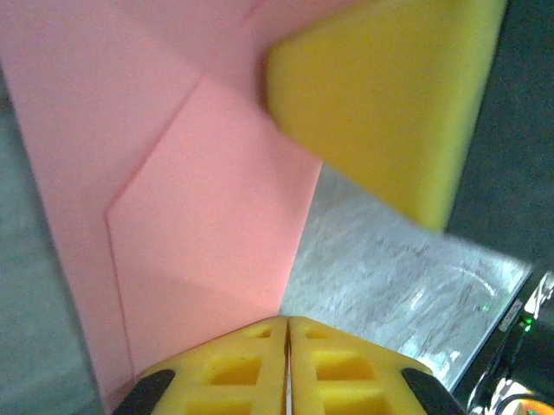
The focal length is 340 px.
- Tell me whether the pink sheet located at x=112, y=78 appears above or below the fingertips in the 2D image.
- Above
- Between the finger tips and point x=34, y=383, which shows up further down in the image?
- Point x=34, y=383
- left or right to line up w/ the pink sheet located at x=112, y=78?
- Left
